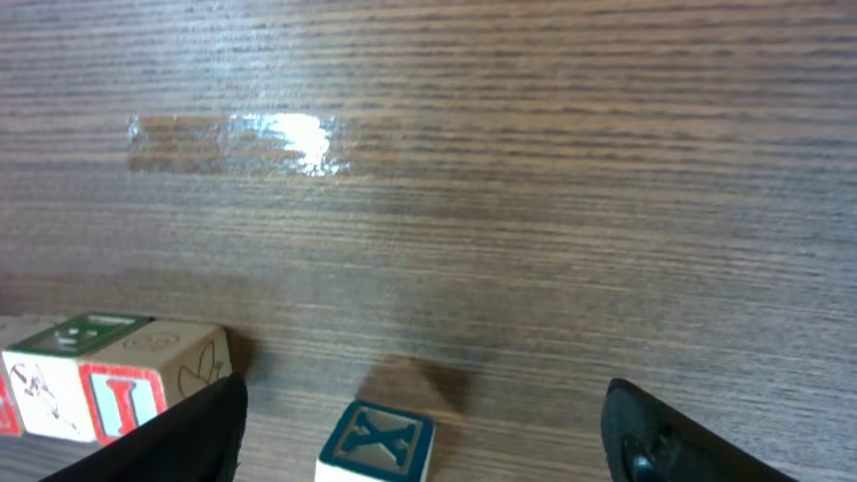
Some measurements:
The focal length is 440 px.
Determine the axial distance between the fingertips and the cube at (x=376, y=449). Give it in centimetres. Say it as you would aloud.

Two centimetres

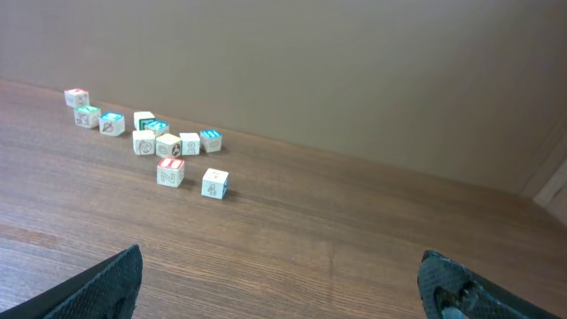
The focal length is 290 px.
Determine the axial distance between the fingertips and the cube at (x=215, y=178). Give it in centimetres. Say it as you would aloud.

Twenty-eight centimetres

